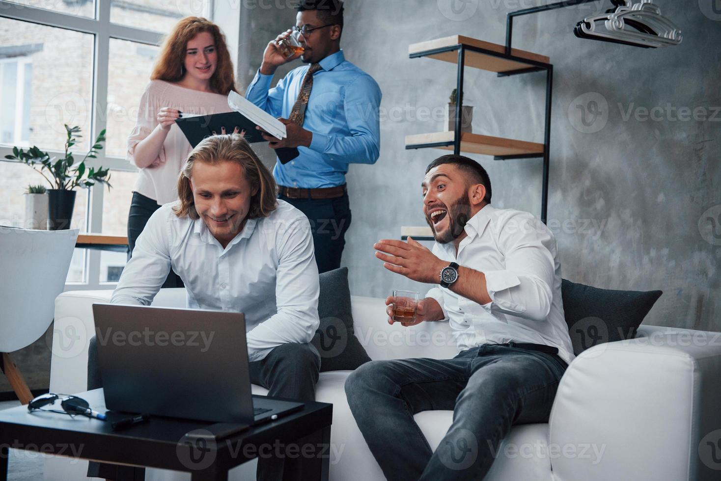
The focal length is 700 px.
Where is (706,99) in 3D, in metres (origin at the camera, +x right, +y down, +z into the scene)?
(1.45, -0.59, 2.94)

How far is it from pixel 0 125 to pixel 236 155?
8.61 ft

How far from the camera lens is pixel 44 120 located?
13.4ft

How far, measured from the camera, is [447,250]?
85.5 inches

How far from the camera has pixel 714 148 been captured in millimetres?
2906

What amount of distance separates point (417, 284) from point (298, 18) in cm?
173

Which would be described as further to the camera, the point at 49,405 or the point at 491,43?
the point at 491,43

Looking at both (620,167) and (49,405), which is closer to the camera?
(49,405)

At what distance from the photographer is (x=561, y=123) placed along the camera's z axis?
3.47 m

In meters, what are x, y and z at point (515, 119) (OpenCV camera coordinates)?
(0.81, -0.64, 3.67)

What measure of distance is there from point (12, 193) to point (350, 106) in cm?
222

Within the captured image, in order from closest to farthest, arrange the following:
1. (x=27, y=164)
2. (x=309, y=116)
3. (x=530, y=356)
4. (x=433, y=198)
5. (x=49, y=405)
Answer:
1. (x=49, y=405)
2. (x=530, y=356)
3. (x=433, y=198)
4. (x=309, y=116)
5. (x=27, y=164)

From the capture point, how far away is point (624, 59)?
3.23m

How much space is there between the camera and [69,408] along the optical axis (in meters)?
1.34

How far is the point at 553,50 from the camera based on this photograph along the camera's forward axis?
3502 millimetres

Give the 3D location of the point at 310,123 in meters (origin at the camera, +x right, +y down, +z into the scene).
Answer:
(-0.20, -0.47, 2.84)

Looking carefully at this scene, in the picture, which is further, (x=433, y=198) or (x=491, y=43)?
(x=491, y=43)

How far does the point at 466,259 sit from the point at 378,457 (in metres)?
0.67

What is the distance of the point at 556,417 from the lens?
1.59 metres

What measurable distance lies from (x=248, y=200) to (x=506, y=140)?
1.68 metres

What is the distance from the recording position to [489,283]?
176 centimetres

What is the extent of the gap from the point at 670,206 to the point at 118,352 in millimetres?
2505

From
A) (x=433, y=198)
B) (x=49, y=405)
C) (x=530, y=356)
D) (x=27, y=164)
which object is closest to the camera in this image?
(x=49, y=405)
